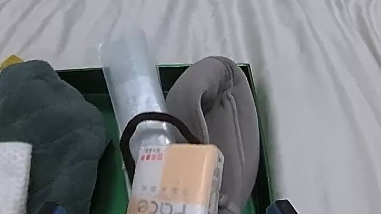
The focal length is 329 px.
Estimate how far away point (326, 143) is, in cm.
21.8
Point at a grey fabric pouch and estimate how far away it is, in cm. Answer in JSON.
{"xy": [225, 118], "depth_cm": 21.2}
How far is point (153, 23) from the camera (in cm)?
32.7
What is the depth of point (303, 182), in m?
0.20
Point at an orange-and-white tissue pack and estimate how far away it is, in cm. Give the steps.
Location: (174, 207)
Edges: (129, 196), (216, 211)
Size in the image = √((216 - 129)² + (211 - 196)²) = 88 px
Physical size ≈ 4.9 cm
Depth = focal length × physical size / size in the image = 329 × 4.9 / 88 = 18.3 cm
